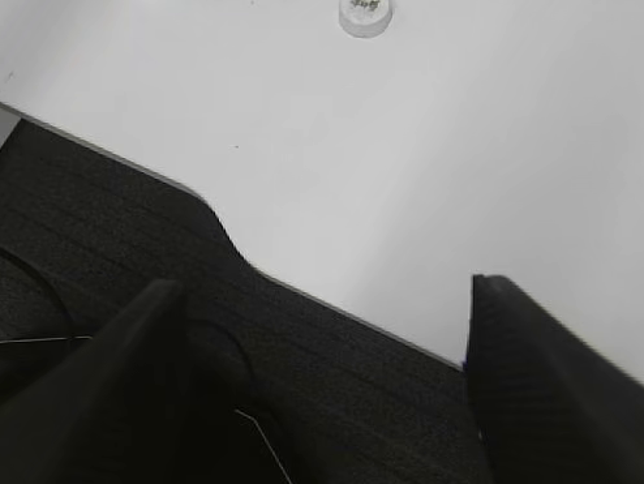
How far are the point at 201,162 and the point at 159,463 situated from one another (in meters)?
0.26

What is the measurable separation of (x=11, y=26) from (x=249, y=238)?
20.0 cm

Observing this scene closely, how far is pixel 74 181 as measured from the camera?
1.16 meters

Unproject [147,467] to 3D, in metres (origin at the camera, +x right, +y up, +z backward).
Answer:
(-0.026, -0.034, -0.102)

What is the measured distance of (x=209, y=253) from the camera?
1.11 m

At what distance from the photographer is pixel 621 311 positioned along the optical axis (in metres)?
0.31

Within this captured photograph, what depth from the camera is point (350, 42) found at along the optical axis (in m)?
0.36

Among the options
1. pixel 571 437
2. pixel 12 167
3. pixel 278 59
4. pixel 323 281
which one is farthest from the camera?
pixel 12 167

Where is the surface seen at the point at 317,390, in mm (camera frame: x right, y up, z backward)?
(-7, -234, -1037)

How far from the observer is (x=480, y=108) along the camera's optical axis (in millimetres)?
345

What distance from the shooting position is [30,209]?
1151 millimetres

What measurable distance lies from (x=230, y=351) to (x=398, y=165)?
0.78 meters

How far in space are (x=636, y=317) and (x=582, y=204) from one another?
0.06 m

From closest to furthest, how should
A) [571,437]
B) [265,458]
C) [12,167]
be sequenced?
[571,437], [265,458], [12,167]

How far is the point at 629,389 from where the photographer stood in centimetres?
8.1

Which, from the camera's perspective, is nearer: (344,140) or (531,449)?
(531,449)

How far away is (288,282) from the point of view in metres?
0.33

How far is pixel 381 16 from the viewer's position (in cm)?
35.0

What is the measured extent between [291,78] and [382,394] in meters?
0.76

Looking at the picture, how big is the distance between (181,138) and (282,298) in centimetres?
74.0

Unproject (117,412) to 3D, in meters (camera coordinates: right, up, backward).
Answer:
(-0.027, -0.023, -0.089)

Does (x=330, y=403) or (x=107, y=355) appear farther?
(x=330, y=403)
